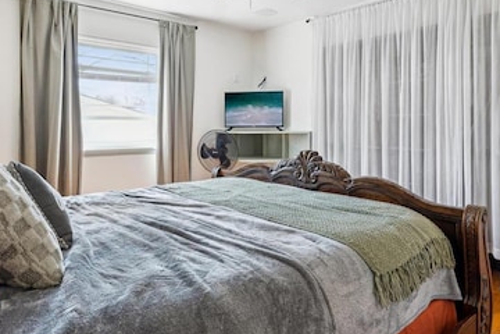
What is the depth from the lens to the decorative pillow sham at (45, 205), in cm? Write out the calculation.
Opposite edges: (11, 161), (71, 247)
Actual span across the line of sight ≈ 38.1 cm
Span in pixels = √((71 - 11)² + (247 - 161)²) = 105 px
Focal length ≈ 370 px
Depth = focal length × actual span / span in pixels = 370 × 38.1 / 105 = 134.3 cm
